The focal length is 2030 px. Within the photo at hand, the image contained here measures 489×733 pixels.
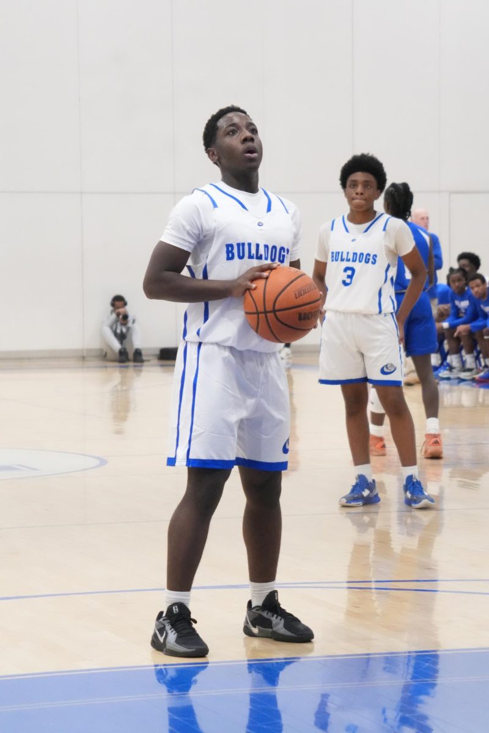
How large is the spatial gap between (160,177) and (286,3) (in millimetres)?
3580

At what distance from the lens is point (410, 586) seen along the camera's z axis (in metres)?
8.38

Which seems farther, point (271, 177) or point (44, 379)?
point (271, 177)

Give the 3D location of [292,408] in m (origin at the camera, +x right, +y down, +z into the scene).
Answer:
(0.47, 0.41, 19.77)

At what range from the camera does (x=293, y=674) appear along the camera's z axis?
253 inches

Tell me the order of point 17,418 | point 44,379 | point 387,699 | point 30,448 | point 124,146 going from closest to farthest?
point 387,699 → point 30,448 → point 17,418 → point 44,379 → point 124,146

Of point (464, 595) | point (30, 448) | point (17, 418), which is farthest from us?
point (17, 418)

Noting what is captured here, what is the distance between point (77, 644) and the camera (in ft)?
22.7

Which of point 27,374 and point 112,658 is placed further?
point 27,374

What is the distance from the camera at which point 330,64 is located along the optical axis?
33.9m

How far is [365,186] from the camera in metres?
11.2

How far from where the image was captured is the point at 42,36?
31692 mm

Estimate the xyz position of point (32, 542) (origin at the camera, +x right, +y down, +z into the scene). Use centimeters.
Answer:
(-104, 86, 989)

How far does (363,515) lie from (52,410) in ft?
30.3

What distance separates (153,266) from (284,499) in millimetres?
5151

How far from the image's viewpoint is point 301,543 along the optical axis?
386 inches

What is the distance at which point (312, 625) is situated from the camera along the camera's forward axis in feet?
24.3

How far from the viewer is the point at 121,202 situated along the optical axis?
108ft

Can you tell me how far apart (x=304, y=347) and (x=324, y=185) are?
2778 mm

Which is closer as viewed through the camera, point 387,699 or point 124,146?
point 387,699

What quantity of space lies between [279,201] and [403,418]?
441 cm

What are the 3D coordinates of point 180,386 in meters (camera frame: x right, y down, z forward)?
(-0.22, 0.07, 6.98)

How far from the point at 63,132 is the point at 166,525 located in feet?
72.7
